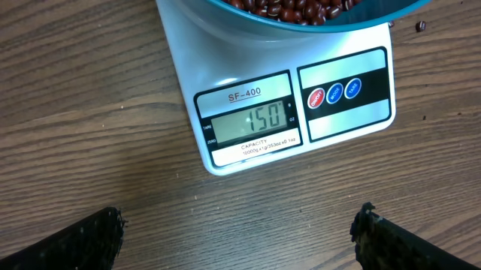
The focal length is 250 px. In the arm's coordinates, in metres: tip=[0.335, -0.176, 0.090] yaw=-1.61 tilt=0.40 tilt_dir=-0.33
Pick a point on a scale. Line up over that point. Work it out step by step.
Scale: pixel (284, 97)
Going straight down, the gripper lands at: (226, 172)
Gap right in the picture ≈ 0.041 m
Gap up in the picture ≈ 0.056 m
Picture right, in the arm's axes = (cos(yaw), sin(yaw)) = (cos(-1.61), sin(-1.61)) = (-0.039, -0.999)
Picture up, in the arm's axes = (-sin(yaw), cos(yaw)) = (0.999, -0.039)
Move = gap right × picture right + gap up × picture up = 0.041 × (-0.039, -0.999) + 0.056 × (0.999, -0.039) = (0.054, -0.043) m
Target = tip + move = (0.335, -0.176) + (0.054, -0.043) = (0.389, -0.219) m
Distance to move = √(0.054² + (-0.043)²) = 0.069 m
Lined up already (within 0.02 m)? 0.069 ≥ 0.02, so no
